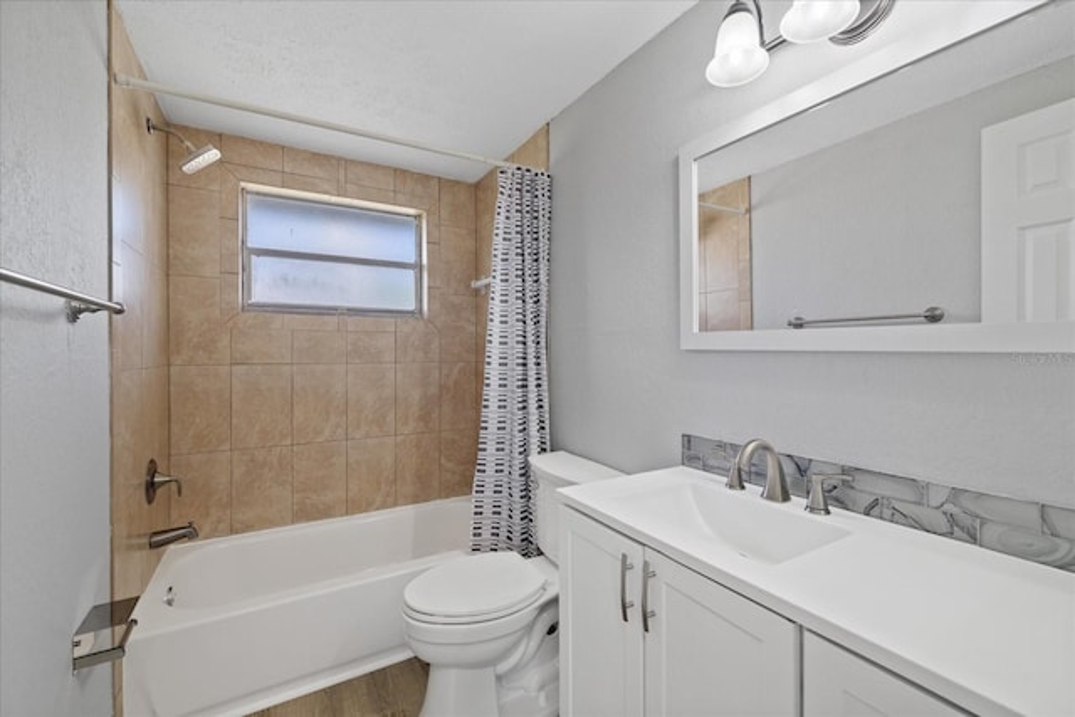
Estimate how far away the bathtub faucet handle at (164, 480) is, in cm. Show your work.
Endpoints: (153, 458), (153, 503)
Actual size ≈ 18.3 cm
Size in pixels = 503 - 458 = 45 px
Focal length ≈ 450 px
Depth = focal length × actual size / size in pixels = 450 × 18.3 / 45 = 183.0 cm
